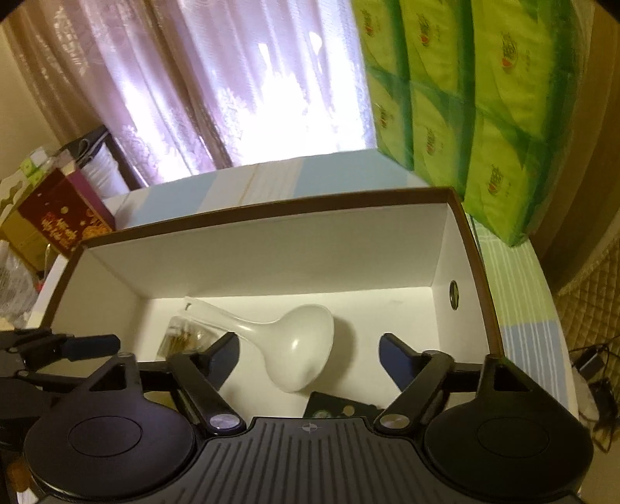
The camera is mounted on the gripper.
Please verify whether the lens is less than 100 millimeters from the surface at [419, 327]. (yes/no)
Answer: no
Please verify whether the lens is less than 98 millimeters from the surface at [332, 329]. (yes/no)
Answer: no
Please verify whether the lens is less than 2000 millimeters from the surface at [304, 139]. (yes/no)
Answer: yes
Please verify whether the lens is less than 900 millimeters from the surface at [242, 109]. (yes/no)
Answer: no
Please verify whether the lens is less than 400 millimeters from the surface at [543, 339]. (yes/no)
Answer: yes
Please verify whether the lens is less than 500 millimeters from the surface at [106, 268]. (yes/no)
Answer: yes
